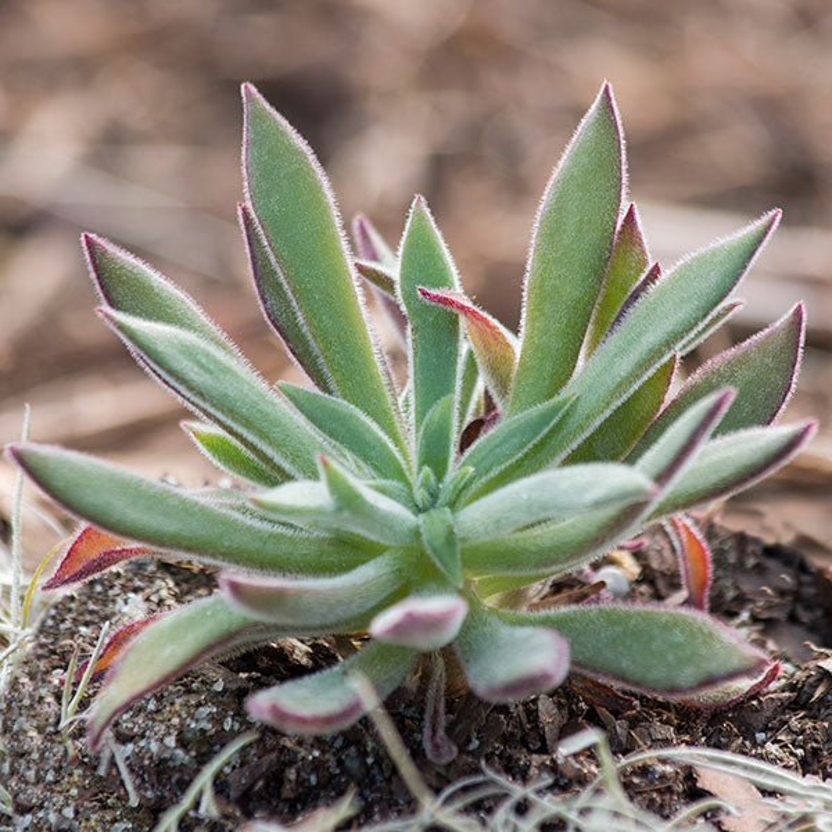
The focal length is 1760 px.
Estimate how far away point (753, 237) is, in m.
0.264
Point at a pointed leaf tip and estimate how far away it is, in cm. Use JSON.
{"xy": [92, 556], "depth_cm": 27.2}
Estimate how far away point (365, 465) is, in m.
0.271
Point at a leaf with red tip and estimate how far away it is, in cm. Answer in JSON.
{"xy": [315, 255], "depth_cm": 28.4}
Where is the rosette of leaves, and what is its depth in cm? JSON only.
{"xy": [437, 451], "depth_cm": 26.9}
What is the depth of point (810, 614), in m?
0.317
